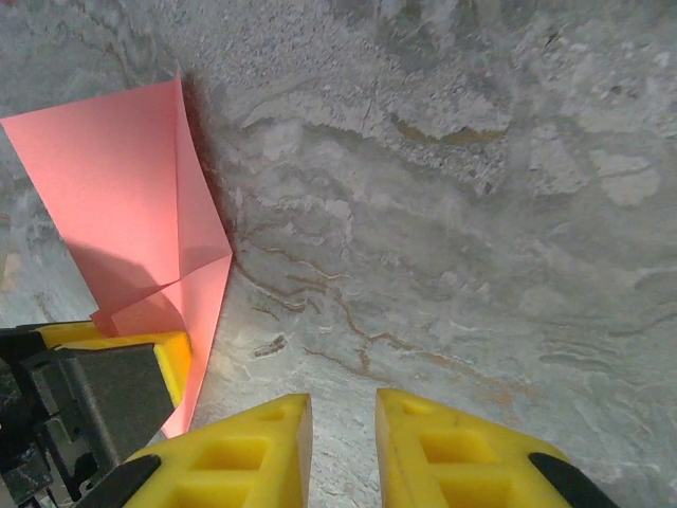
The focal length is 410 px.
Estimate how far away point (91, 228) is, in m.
0.204
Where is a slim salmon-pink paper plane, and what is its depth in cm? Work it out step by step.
Position in the image: (111, 163)
Opposite edges: (83, 278), (225, 236)
Apparent size = √((225 − 83)² + (278 − 236)²) = 148 px
Real size ≈ 7.7 cm
Distance from the camera = focal length × real size / apparent size = 410 × 7.7 / 148 = 21.3 cm
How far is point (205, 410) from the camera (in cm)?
22.7
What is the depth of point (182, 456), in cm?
6.4
